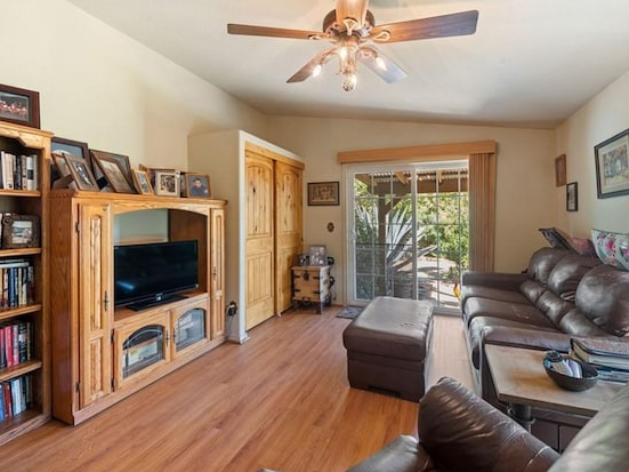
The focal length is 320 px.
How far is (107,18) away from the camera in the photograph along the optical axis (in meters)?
2.57

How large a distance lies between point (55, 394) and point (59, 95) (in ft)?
6.77

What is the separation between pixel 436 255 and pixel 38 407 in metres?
4.18

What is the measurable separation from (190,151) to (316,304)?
2.56 metres

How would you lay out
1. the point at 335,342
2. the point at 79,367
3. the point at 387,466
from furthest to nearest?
1. the point at 335,342
2. the point at 79,367
3. the point at 387,466

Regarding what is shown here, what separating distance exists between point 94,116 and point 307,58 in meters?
1.82

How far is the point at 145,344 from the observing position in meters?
2.58

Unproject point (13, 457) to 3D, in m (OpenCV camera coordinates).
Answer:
(-1.62, 1.19, 1.77)

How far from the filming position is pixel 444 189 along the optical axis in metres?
4.25

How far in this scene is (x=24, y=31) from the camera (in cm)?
216

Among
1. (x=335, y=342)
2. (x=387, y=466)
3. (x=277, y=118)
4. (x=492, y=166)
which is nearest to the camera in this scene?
(x=387, y=466)

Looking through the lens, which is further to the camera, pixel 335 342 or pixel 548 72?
pixel 335 342

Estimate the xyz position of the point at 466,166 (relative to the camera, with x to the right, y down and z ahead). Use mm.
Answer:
(1985, -907, 4142)

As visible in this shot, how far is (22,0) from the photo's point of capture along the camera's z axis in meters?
2.13

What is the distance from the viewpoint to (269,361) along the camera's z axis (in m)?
2.92

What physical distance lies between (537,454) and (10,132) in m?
2.87

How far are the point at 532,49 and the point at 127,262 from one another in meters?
3.29

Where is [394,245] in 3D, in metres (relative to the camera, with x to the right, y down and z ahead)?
(1.14, 0.13, 4.53)

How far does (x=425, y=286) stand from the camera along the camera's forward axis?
4.41 m

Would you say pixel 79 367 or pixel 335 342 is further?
pixel 335 342

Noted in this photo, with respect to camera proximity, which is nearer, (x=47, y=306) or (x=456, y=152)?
(x=47, y=306)

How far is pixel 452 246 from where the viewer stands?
4244 mm

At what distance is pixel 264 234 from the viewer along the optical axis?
4.04 m
